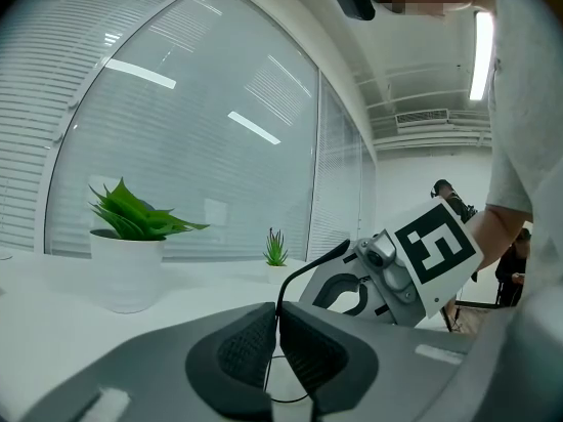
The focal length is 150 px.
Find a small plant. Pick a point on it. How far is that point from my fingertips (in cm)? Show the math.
Where the fingertips would meet: at (289, 297), depth ≈ 11.0 cm
Small plant: at (275, 248), depth ≈ 37.5 cm
Ahead = object depth − fingertip depth = 37.5 − 11.0 = 26.5 cm
Right of the fingertips ≈ -1.6 cm
Down from the fingertips ≈ 0.0 cm
Straight-line distance = √(ahead² + right² + down²) = √(26.5² + (-1.6)² + 0.0²) = 26.5 cm
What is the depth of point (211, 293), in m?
0.262
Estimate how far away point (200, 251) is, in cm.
47.9
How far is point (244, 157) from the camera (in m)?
0.572
